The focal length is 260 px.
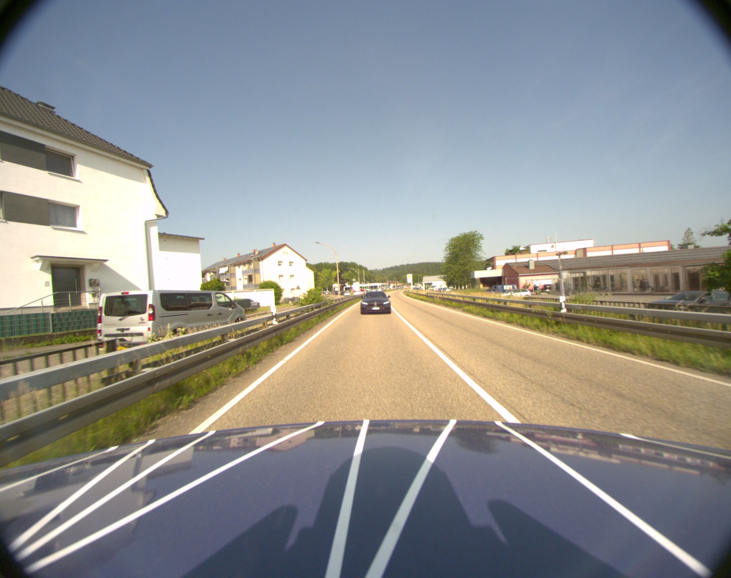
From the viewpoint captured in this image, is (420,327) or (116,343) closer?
(116,343)

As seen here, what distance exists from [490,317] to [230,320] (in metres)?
11.8

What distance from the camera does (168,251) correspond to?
114 feet

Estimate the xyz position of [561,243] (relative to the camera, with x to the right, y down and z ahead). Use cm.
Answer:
(5332, -1312, 7034)

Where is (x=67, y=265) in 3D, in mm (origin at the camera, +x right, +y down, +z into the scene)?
(-15721, -1407, 13480)

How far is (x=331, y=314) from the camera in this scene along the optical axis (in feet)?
51.9

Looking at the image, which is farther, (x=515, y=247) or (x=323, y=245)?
(x=515, y=247)

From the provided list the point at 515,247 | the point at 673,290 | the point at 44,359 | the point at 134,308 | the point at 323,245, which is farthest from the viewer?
the point at 515,247

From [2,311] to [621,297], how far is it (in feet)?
160

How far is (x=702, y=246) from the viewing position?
152ft

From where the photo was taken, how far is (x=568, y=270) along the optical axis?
147 ft

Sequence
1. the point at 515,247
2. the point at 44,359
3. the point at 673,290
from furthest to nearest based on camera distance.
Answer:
the point at 515,247
the point at 673,290
the point at 44,359

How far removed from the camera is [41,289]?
12630mm

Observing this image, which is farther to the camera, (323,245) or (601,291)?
(601,291)

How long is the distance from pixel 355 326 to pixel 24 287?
15848mm

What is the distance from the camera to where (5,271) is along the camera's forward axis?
11.7m

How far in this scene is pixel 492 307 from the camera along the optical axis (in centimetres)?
1267

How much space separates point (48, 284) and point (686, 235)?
97796 millimetres

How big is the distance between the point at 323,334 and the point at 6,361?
33.5 ft

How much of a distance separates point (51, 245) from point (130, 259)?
128 inches

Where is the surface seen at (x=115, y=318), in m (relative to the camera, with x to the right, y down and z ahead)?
(-7.08, 0.76, 7.23)

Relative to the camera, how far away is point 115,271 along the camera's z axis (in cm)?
1530

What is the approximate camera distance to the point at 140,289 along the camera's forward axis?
16.4 metres
